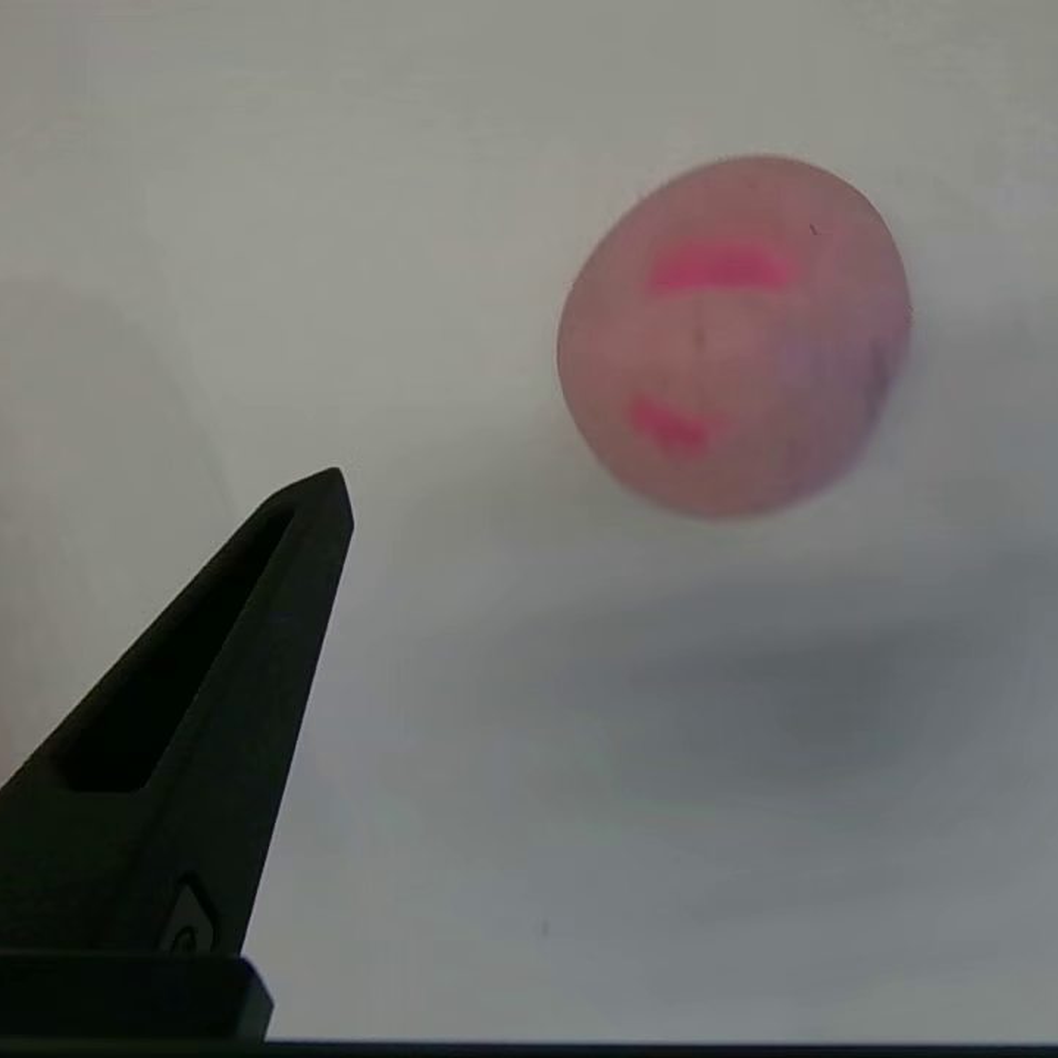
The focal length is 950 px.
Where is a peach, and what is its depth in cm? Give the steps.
Position in the image: (735, 337)
Endpoints: (656, 501), (811, 166)
Size in pixels = √((811 - 656)² + (501 - 166)²) = 369 px
True size ≈ 8.1 cm
Depth = focal length × true size / size in pixels = 950 × 8.1 / 369 = 20.9 cm
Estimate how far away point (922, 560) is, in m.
0.223
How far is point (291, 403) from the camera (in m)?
0.222
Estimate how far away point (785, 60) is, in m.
0.205
